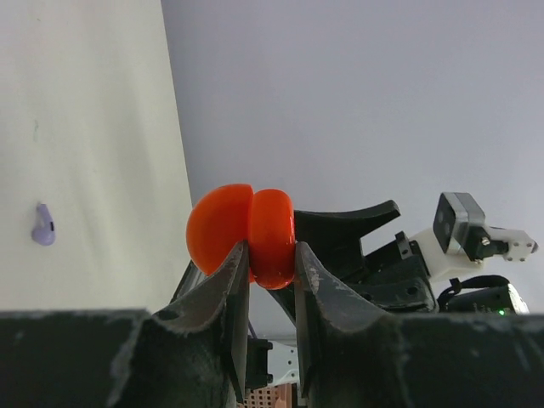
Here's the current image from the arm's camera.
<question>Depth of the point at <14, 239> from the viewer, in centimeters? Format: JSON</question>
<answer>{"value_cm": 23.5}</answer>
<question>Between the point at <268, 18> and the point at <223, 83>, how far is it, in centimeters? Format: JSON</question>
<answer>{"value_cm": 14.6}</answer>
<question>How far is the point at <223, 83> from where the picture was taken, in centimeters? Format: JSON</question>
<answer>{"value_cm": 65.1}</answer>
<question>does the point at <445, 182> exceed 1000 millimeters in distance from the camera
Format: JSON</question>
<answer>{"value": false}</answer>
